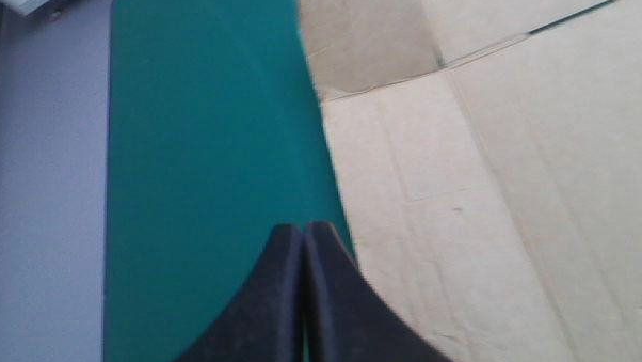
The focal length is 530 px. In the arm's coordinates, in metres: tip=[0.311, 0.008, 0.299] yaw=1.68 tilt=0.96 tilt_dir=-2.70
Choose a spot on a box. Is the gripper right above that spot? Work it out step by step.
Box: at (493, 161)
Going straight down, the gripper lands at: (476, 356)
Error right in the picture ≈ 0.033 m
Error up in the picture ≈ 0.113 m
Picture right, in the arm's axes = (cos(yaw), sin(yaw)) = (cos(1.68), sin(1.68)) = (-0.109, 0.994)
Picture up, in the arm's axes = (-sin(yaw), cos(yaw)) = (-0.994, -0.109)
Move = error right × picture right + error up × picture up = 0.033 × (-0.109, 0.994) + 0.113 × (-0.994, -0.109) = (-0.116, 0.020) m
Target = tip + move = (0.311, 0.008) + (-0.116, 0.020) = (0.195, 0.028) m
Length of the move = √((-0.116)² + 0.020²) = 0.118 m
Lined up (within 0.02 m)? 0.118 ≥ 0.02, so no
